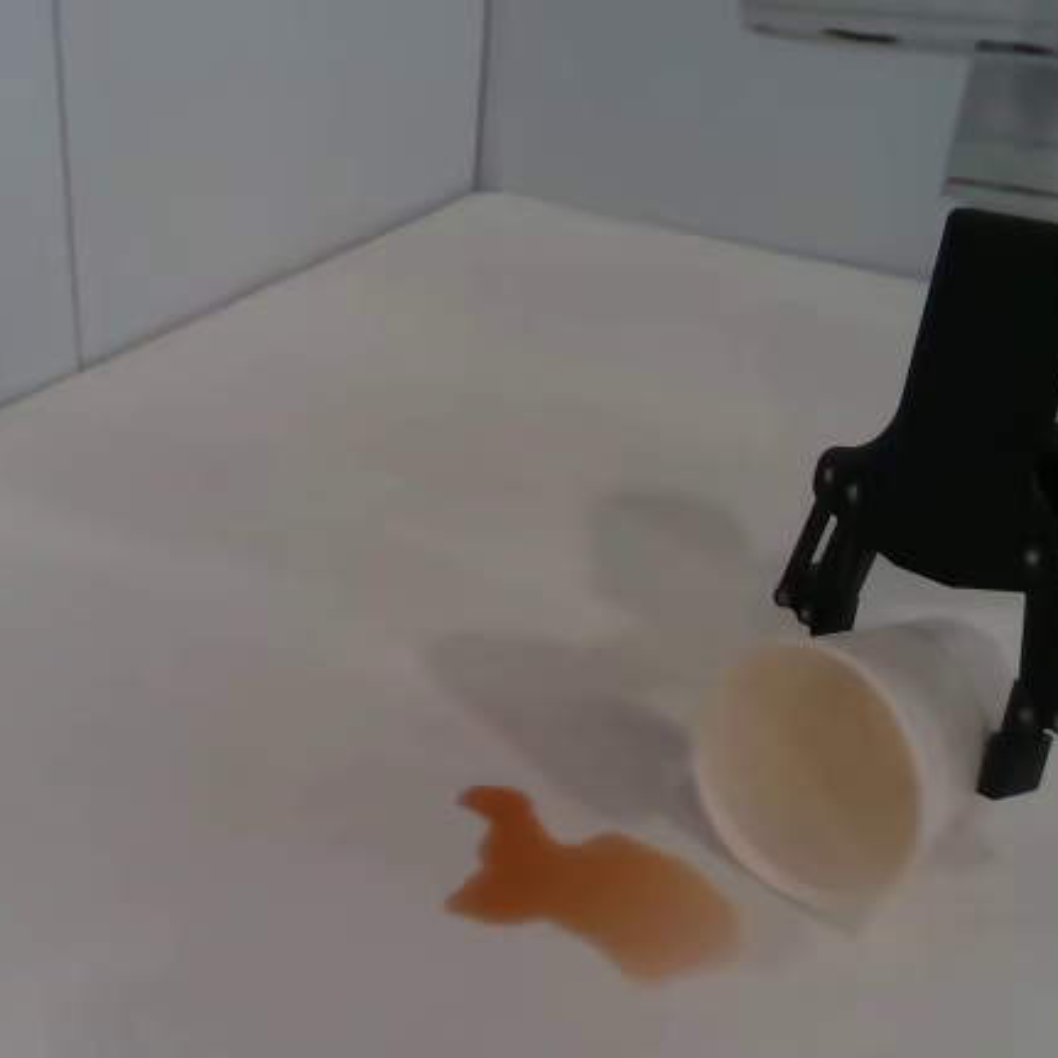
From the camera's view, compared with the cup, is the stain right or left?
left
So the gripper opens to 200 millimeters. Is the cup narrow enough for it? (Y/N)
Y
